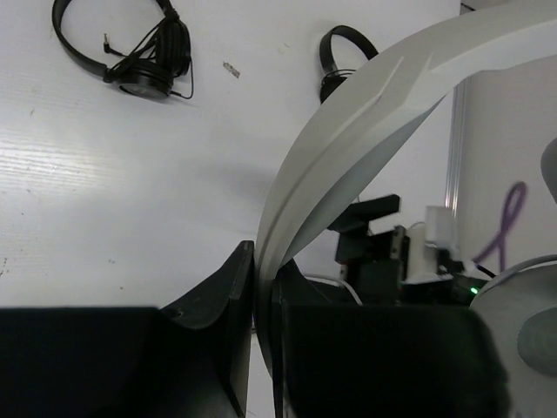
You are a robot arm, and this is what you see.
**For point 244,252 and point 528,359, which is farther from the camera?**
point 528,359

**Report the point-to-point distance between point 244,252 and point 195,306.**
1.9 inches

**What's the distance to point 195,306 from the camera position?**
3.1 inches

**need distance point 528,359 to point 546,206**
27.8 inches

**Find the depth of point 234,35.**
21.1 inches

**Determine the additional camera distance of point 103,95 over point 223,279.**
13.9 inches

**Give the depth of point 546,206 relative to the camera.**
27.9 inches

